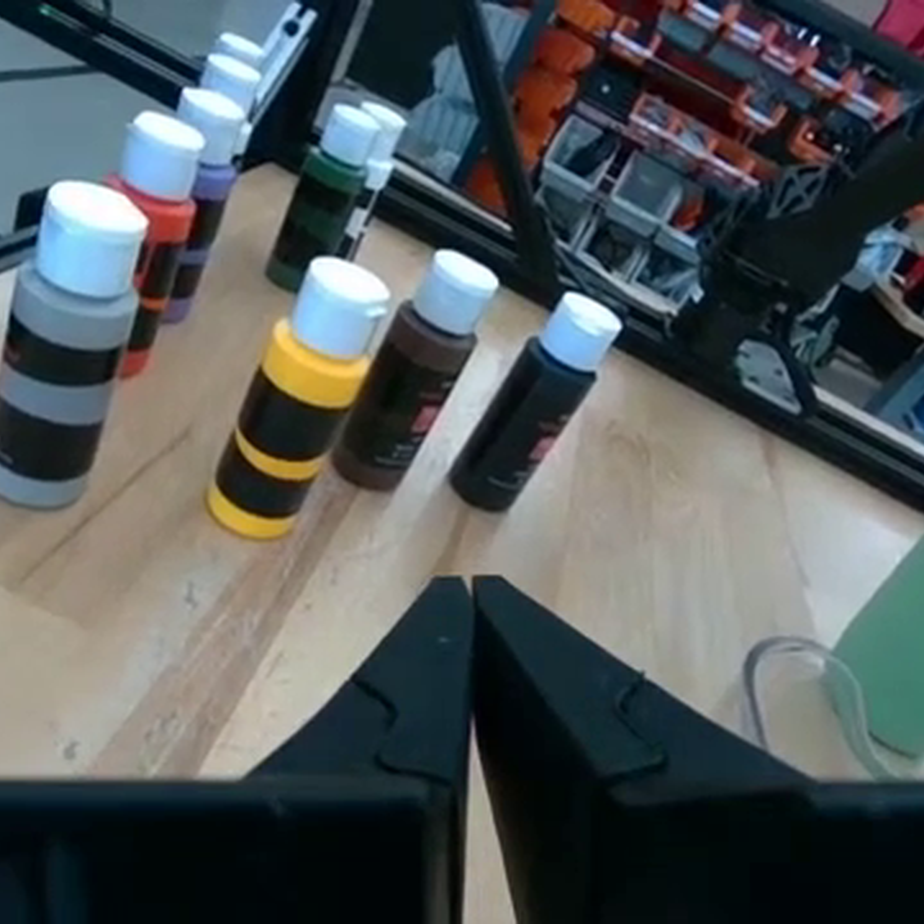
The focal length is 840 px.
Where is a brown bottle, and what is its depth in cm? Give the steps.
Position in the image: (427, 345)
Edges: (355, 484), (471, 263)
Size in the image = sqrt((471 - 355)^2 + (484 - 263)^2) = 250 px
True size ≈ 10.0 cm
Depth = focal length * true size / size in the image = 840 * 10.0 / 250 = 33.6 cm
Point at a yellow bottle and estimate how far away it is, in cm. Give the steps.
Position in the image: (314, 368)
Edges: (255, 380), (341, 419)
Size in the image = sqrt((341 - 255)^2 + (419 - 380)^2) = 94 px
True size ≈ 3.0 cm
Depth = focal length * true size / size in the image = 840 * 3.0 / 94 = 26.8 cm
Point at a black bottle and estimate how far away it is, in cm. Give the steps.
Position in the image: (547, 383)
Edges: (470, 502), (599, 304)
Size in the image = sqrt((599 - 470)^2 + (502 - 304)^2) = 236 px
True size ≈ 10.1 cm
Depth = focal length * true size / size in the image = 840 * 10.1 / 236 = 35.9 cm
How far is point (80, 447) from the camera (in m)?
0.257
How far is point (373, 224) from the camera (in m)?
0.610
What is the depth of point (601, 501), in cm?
42.6
